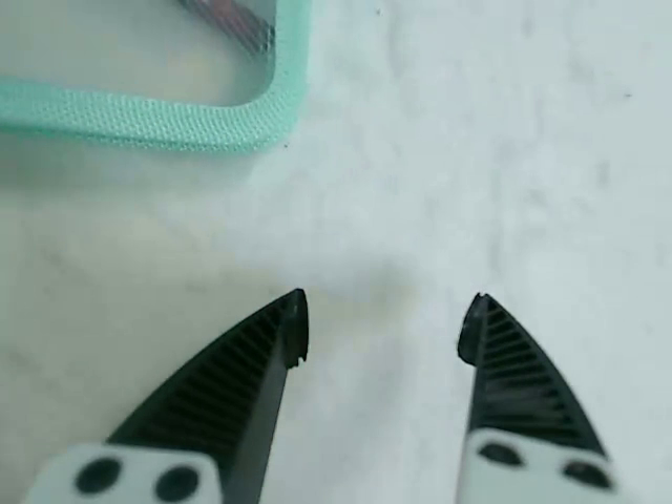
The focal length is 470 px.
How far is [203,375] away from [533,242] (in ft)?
0.397

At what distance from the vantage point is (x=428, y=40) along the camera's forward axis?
0.167 metres

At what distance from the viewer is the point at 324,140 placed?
0.527 ft

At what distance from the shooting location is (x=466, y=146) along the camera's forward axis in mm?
166

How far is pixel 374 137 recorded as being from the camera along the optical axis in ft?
0.533

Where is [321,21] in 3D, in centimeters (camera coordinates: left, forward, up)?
(0.8, 16.4, 8.0)

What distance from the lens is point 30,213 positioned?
144 millimetres

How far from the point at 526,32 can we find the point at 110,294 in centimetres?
16.8

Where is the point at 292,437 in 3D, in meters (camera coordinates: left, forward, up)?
(0.017, 0.149, -0.058)

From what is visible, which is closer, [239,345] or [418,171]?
[239,345]

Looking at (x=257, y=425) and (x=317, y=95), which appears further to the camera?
(x=317, y=95)

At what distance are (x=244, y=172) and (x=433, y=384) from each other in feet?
0.311

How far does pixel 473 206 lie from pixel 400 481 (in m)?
0.095

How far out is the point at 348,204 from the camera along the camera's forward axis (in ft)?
0.527

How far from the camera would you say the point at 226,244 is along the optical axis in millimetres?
154

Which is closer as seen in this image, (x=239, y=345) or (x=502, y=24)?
(x=239, y=345)

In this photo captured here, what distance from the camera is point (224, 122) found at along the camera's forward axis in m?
0.144

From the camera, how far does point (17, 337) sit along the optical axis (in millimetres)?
141

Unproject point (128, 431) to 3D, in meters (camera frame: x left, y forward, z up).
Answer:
(0.038, 0.084, -0.031)

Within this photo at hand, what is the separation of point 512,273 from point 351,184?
6.4 cm

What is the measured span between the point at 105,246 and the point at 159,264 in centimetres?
1.7
